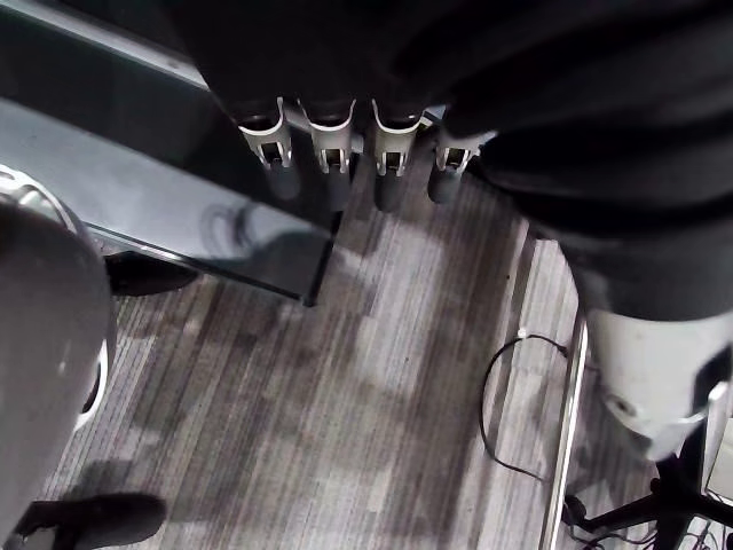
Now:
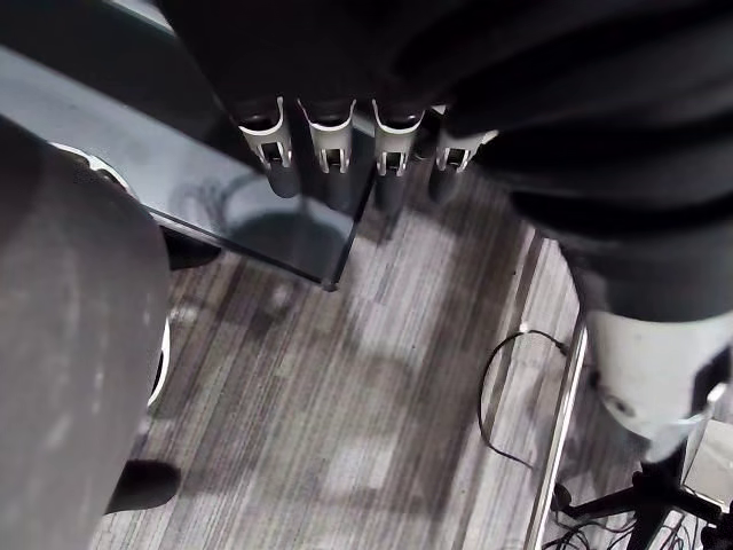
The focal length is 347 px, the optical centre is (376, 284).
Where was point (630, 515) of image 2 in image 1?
[652, 524]
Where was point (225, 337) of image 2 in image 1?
[207, 360]
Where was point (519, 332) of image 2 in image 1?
[518, 338]
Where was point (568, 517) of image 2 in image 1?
[584, 531]
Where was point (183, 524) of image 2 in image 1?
out of view
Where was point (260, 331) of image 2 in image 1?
[244, 352]
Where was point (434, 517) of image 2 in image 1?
[440, 539]
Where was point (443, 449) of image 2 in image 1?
[445, 466]
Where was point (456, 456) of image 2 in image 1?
[459, 472]
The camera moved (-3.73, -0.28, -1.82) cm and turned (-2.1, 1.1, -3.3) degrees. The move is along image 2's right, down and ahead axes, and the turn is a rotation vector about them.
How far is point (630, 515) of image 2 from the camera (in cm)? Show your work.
Match in image 1: (652, 524)
Lens distortion: small
With the camera's turn undone = (652, 524) rotated by (2.1, -1.1, 3.3) degrees = (621, 517)
Disparity in x = 621 - 630 = -9 px, too small to triangulate
Estimated depth ~ 96.0 cm
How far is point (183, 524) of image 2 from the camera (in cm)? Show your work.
Match in image 1: out of view, so can't triangulate
Estimated depth ~ 54.6 cm
